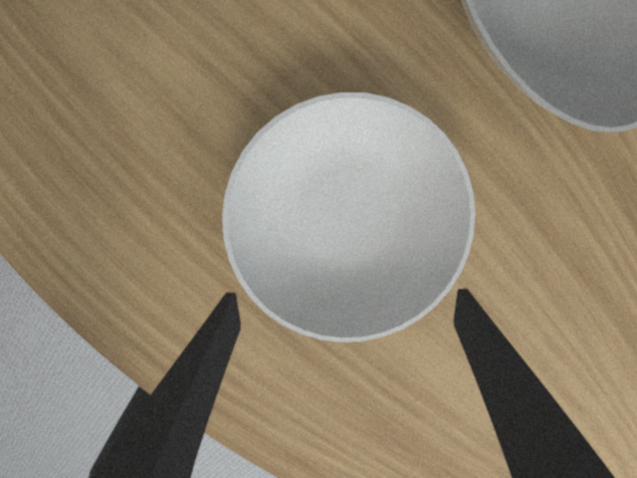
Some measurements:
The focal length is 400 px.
Work out how far point (347, 200) is from the camera's viewpoint.
23.7 cm
Give the depth of point (294, 469) relative to the camera.
29.1 cm
Point (262, 358) is it farther from camera than point (223, 128)?
yes
